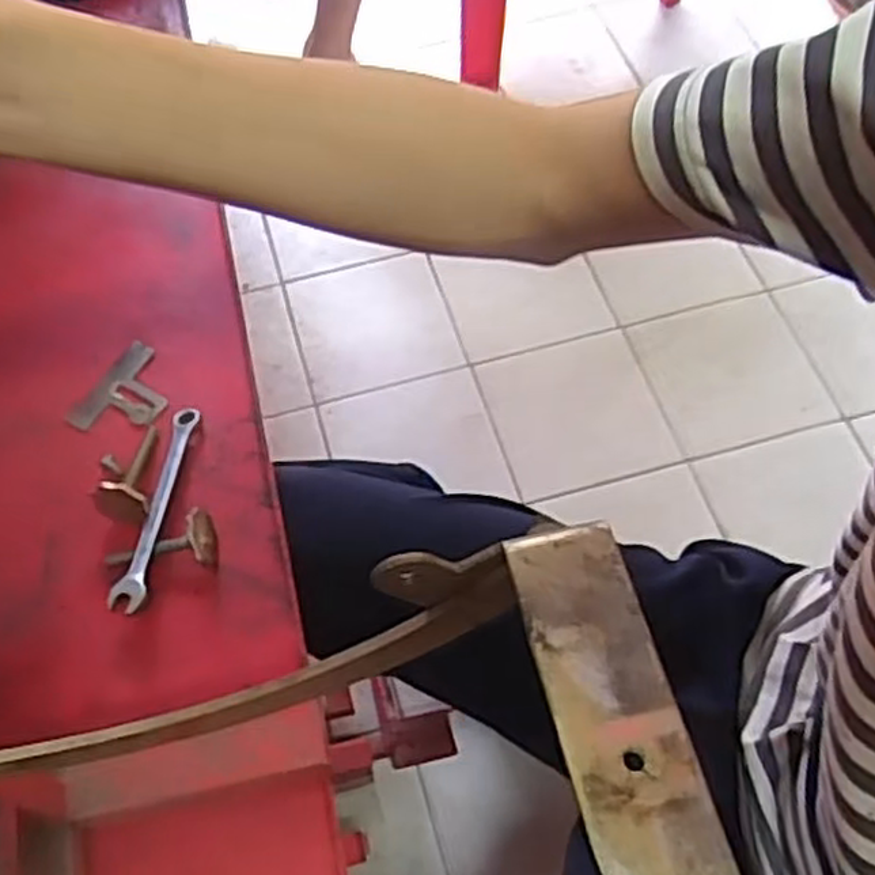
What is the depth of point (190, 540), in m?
0.51
